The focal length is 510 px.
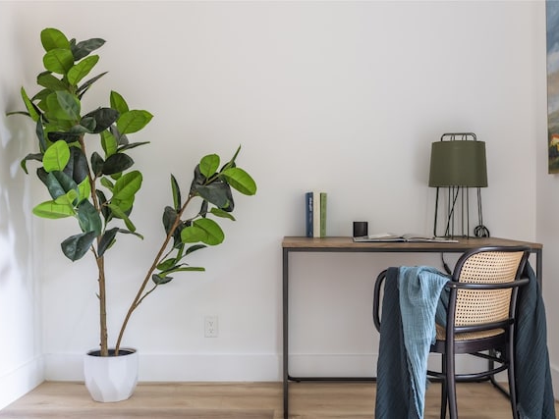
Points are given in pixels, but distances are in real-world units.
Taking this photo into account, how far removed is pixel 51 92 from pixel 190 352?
4.73ft

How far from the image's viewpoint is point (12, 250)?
2448 mm

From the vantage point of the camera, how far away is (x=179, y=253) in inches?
95.3

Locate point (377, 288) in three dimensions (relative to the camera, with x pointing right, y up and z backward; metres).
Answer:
(0.38, -0.30, -1.94)

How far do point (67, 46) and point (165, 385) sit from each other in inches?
66.8

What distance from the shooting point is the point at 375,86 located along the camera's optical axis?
8.76ft

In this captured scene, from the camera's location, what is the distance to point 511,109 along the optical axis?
2.64m

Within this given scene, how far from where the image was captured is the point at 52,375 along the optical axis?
2698mm

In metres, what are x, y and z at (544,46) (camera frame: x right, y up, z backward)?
(1.32, 0.81, -2.52)

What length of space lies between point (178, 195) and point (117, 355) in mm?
822

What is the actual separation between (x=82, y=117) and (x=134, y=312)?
1.02 metres

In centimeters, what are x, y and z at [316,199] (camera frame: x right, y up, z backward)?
(18, 5, -250)

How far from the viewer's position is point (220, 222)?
8.81 ft

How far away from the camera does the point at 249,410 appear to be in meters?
2.28

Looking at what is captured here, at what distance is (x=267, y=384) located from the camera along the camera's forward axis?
2.64 meters

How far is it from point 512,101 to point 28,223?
2.56 metres

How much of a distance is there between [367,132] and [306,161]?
14.1 inches

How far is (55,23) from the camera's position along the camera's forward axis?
269cm
